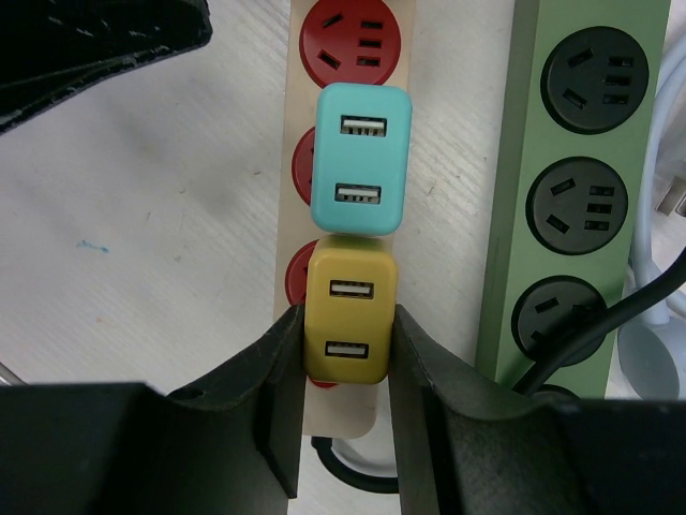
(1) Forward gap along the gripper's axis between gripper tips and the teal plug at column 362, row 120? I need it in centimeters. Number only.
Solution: 2
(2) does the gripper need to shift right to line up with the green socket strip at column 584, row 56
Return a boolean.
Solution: true
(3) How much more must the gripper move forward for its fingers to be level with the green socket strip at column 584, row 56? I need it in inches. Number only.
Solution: 3
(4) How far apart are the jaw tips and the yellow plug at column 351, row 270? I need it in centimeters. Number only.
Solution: 3
